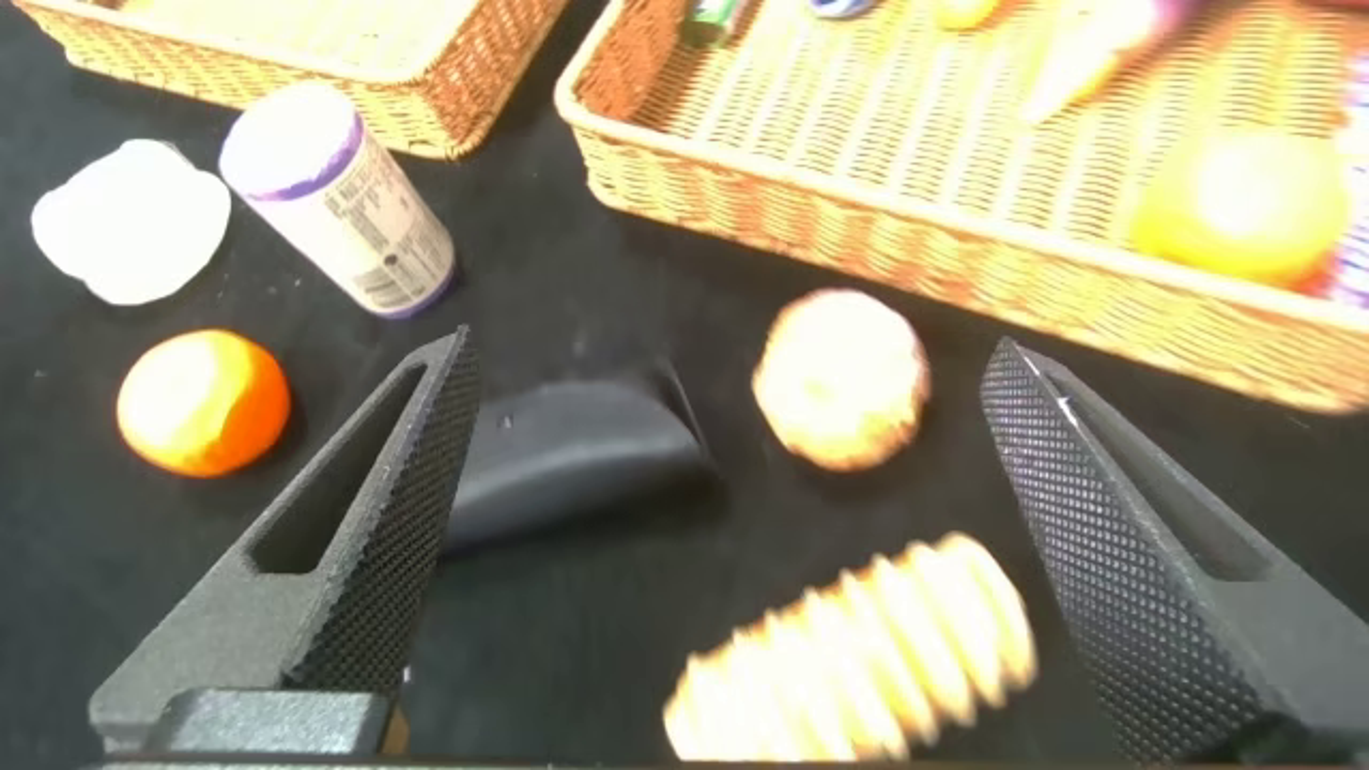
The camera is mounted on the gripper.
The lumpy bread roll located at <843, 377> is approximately 2.8 in in width.
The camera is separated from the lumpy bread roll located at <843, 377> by 11.4 in.
